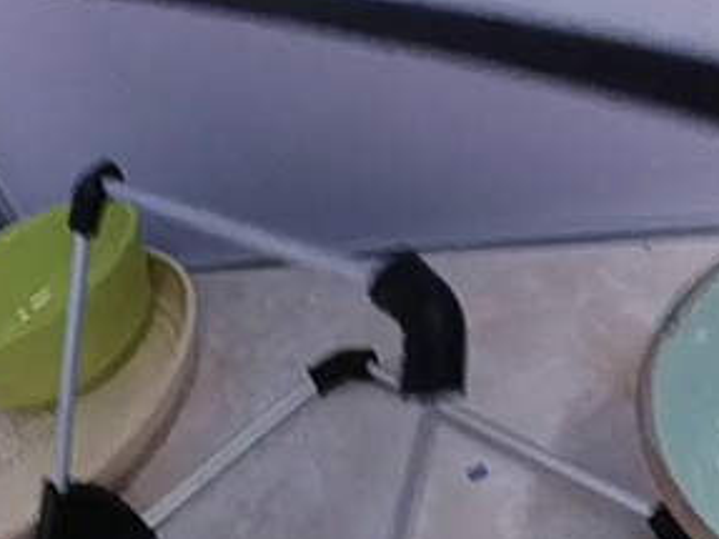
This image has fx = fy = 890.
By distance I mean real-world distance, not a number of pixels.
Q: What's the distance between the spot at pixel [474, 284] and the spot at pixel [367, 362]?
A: 5.6 cm
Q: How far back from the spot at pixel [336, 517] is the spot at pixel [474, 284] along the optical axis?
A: 7.5 cm
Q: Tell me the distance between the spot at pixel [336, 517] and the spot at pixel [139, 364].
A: 13.2 cm
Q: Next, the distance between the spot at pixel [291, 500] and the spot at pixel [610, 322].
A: 12.2 cm
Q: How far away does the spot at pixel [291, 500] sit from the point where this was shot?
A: 27.7 cm
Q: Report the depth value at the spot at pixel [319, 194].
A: 47.6 cm
